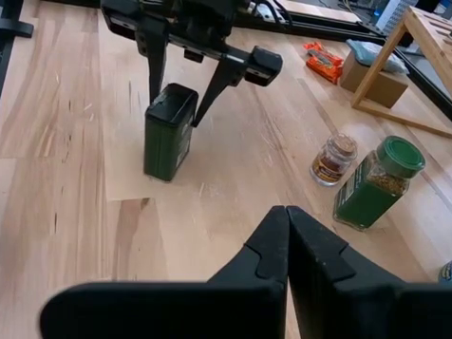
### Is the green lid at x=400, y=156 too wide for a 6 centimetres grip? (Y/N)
N.

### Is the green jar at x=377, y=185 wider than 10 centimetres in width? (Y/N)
N.

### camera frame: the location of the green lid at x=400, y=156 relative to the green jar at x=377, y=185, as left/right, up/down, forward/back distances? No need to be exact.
2 centimetres to the right, 3 centimetres up, 1 centimetre back.

